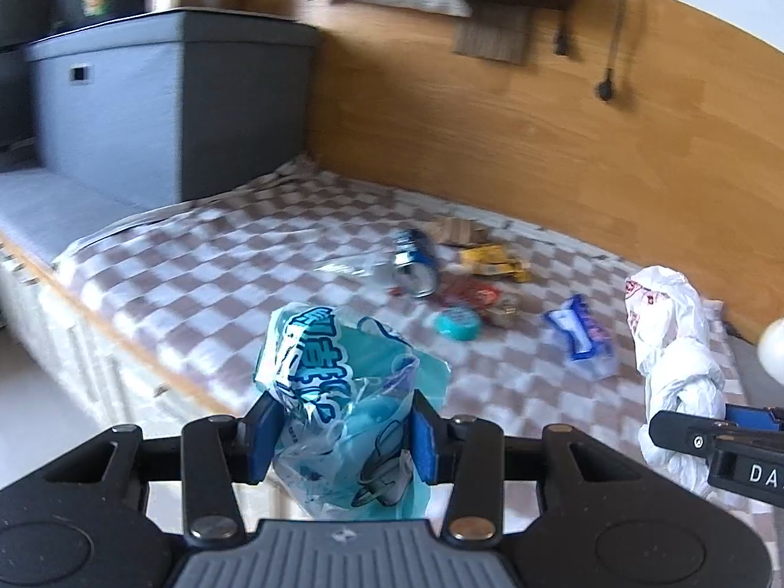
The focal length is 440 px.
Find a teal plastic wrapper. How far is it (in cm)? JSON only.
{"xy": [345, 377], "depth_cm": 12.8}
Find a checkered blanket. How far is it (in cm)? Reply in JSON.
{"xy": [192, 279], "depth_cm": 53.5}
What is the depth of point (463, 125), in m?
0.75
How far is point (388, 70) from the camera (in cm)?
77.8
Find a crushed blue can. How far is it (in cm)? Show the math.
Position in the image: (417, 260)
Endpoints: (394, 263), (438, 263)
Size in the image = 438 - 394 = 44 px
True size: about 5.7 cm
Depth = focal length * true size / size in the image = 440 * 5.7 / 44 = 57.0 cm
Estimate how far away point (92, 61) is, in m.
0.68
